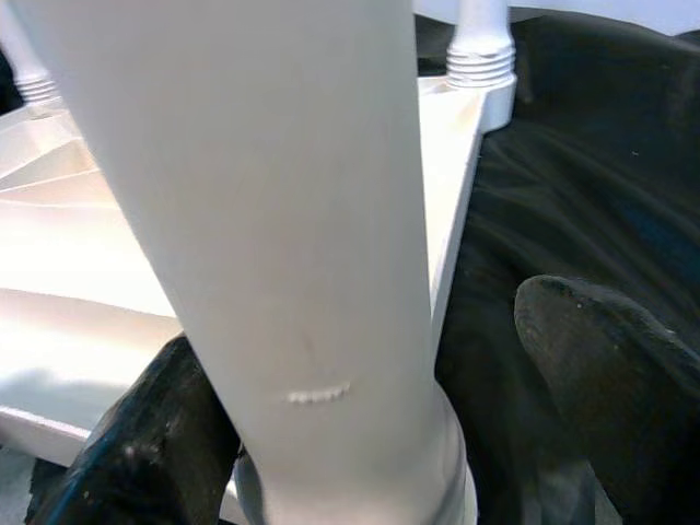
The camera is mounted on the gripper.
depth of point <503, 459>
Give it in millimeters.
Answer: 130 millimetres
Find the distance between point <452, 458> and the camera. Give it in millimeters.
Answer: 81 millimetres
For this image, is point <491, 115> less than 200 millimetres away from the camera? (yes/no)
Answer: no
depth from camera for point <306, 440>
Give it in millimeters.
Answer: 63 millimetres
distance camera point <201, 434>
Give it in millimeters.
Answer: 65 millimetres
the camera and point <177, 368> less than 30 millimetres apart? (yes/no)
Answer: no
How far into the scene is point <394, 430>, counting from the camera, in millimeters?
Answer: 65 millimetres
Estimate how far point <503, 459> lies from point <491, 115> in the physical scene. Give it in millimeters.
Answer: 265 millimetres
